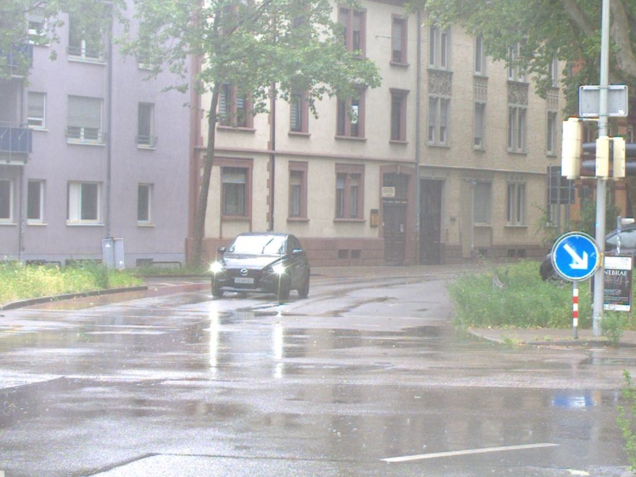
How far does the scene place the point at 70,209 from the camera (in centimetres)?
6659

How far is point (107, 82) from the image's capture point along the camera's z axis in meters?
68.1

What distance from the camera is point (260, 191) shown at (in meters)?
76.2

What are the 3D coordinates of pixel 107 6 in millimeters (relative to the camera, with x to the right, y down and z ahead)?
(-5771, -6335, 55662)

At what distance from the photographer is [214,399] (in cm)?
1636

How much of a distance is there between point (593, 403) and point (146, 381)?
35.9 feet

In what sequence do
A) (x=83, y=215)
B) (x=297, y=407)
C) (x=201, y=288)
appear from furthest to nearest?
(x=201, y=288) > (x=83, y=215) > (x=297, y=407)

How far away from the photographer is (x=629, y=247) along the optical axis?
27497 millimetres

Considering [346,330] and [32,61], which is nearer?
[346,330]

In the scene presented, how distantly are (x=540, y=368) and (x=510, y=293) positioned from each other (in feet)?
18.0

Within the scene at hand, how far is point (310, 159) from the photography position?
7870 centimetres

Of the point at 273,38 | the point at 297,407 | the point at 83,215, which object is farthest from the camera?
the point at 83,215

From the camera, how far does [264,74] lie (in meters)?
63.4

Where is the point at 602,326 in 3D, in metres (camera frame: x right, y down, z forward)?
(4.50, 1.38, 31.93)

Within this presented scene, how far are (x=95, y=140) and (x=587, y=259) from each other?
137ft

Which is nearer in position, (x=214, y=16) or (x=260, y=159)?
(x=214, y=16)

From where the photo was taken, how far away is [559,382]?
27.7 metres

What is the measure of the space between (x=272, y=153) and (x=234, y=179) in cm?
263

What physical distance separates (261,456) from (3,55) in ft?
140

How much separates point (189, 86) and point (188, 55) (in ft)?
3.64

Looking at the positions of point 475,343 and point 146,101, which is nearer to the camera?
point 475,343

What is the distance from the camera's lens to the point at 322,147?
79315 millimetres

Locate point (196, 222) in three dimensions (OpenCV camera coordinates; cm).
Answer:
(-435, -56, 7251)
